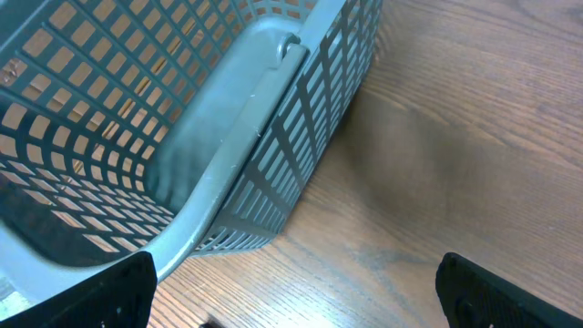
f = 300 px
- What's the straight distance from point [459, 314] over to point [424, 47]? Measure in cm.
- 47 cm
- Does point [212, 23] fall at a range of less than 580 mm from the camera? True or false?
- True
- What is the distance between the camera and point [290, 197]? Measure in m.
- 0.33 m
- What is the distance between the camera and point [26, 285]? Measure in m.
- 0.14 m
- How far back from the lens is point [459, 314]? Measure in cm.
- 8 cm
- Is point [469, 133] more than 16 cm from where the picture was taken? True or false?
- True
